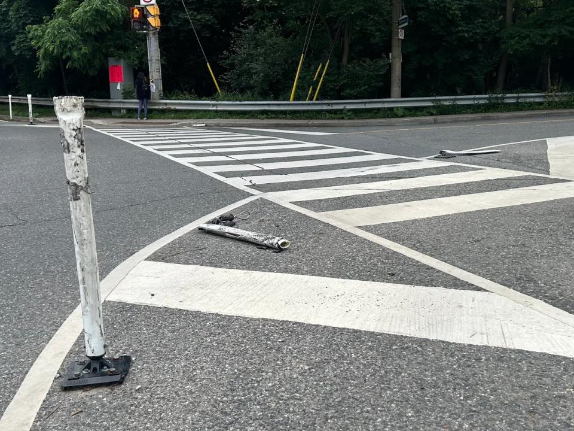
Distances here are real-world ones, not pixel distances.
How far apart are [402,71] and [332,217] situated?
20765mm

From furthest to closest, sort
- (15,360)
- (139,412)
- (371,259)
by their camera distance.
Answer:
(371,259), (15,360), (139,412)

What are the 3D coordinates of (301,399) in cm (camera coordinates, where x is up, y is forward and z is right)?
(-95, 302, 8)

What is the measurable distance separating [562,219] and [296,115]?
16.5 meters

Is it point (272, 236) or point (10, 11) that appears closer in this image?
point (272, 236)

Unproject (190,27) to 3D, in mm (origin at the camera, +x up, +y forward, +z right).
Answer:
(8953, 27984, -4612)

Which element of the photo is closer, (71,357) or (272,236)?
(71,357)

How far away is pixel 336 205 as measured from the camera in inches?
295

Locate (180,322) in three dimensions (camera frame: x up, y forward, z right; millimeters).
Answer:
(-717, 3914, -709)

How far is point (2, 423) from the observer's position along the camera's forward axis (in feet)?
9.30

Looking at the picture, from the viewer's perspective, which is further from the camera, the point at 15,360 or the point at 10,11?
the point at 10,11

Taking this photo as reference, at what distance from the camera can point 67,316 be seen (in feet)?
13.3

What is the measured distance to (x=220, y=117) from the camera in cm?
2275

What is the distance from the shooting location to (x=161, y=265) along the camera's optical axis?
5094 millimetres

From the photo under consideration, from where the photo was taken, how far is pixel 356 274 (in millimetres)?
4820

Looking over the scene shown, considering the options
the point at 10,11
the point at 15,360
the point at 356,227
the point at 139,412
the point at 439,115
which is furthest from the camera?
the point at 10,11

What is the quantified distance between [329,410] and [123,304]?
194cm

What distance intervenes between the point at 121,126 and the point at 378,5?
10.8 meters

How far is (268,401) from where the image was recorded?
9.86 ft

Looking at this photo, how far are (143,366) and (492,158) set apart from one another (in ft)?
29.0

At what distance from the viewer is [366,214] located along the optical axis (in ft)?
22.6

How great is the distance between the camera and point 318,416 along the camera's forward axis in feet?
9.44

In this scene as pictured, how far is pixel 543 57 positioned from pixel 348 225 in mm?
23603
